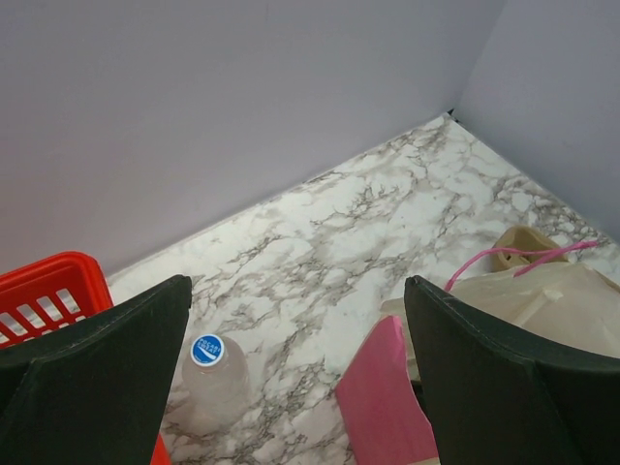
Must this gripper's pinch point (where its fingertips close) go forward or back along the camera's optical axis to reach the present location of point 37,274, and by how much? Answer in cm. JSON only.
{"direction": "forward", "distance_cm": 17.2}

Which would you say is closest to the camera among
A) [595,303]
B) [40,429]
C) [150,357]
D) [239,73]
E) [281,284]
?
[40,429]

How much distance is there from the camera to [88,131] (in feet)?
1.343

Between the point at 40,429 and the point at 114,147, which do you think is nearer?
the point at 40,429

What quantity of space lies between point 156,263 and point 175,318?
0.513m

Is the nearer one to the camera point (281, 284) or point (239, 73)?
point (239, 73)

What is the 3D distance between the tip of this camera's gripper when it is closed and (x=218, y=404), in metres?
0.304

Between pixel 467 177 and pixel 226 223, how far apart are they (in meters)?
0.497

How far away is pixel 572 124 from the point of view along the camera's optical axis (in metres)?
0.735

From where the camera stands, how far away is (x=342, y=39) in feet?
1.768

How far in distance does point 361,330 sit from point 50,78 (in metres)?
0.485

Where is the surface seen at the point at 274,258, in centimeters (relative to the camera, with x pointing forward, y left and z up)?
(63.1, 6.3, -3.5)

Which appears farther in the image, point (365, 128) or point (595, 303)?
point (365, 128)

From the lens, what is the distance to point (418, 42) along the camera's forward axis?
651 mm

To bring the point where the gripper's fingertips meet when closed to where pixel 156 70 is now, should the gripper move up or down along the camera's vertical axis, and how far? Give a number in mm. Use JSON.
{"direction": "up", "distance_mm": 199}

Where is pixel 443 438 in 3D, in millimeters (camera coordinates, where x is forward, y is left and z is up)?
(108, -37, -58)

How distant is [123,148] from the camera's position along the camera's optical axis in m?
0.451

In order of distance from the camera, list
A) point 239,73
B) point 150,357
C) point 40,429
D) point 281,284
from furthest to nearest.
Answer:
point 281,284
point 239,73
point 150,357
point 40,429

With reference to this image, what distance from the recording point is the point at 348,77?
605 millimetres

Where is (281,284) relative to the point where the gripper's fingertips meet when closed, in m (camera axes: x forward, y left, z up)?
(0.456, 0.043, -0.056)

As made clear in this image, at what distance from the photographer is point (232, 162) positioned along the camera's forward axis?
0.582m

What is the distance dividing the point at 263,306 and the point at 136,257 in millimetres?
219

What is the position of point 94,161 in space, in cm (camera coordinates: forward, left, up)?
(43.8, 25.4, 8.8)

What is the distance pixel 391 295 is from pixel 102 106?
0.473m

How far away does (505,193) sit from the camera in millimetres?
770

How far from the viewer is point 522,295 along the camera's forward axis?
1.274 ft

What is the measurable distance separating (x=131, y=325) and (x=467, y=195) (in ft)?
2.475
